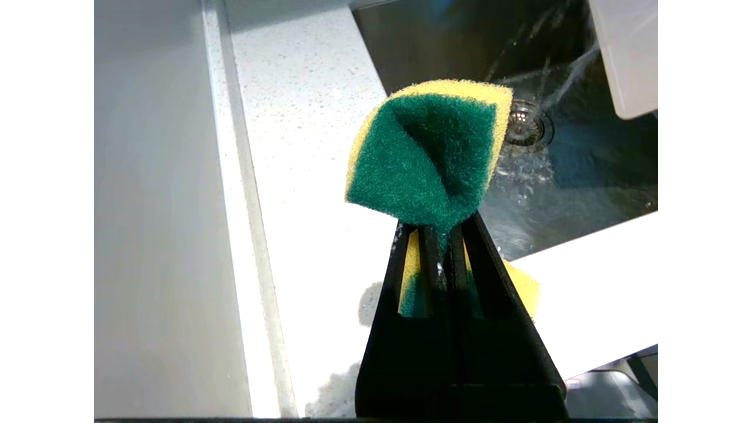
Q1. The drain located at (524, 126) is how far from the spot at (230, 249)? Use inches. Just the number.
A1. 22.0

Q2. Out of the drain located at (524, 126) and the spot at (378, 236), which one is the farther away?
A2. drain located at (524, 126)

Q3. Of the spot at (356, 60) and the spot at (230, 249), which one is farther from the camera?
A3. spot at (356, 60)

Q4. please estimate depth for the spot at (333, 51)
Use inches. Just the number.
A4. 17.4

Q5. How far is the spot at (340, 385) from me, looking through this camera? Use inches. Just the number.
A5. 11.1

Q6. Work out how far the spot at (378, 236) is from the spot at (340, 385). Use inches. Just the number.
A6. 4.8

